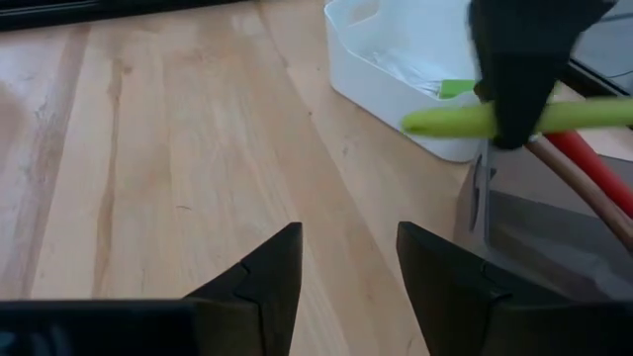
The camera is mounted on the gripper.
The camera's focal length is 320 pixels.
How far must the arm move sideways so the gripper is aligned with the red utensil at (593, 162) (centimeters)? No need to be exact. right: 16 cm
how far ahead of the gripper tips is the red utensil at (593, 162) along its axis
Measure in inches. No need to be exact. 3 in
